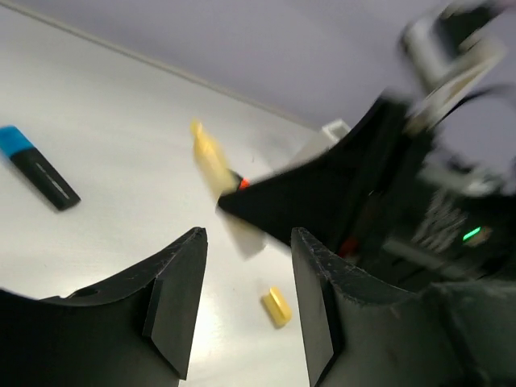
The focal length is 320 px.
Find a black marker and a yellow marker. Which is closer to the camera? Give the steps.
Black marker: at (22, 153), depth ≈ 30.9 cm
Yellow marker: at (275, 302), depth ≈ 38.3 cm
Compare the depths: 30.9 < 38.3
Closer to the camera: black marker
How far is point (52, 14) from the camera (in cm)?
50.5
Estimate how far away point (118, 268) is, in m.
0.31
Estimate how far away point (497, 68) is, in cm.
74.7
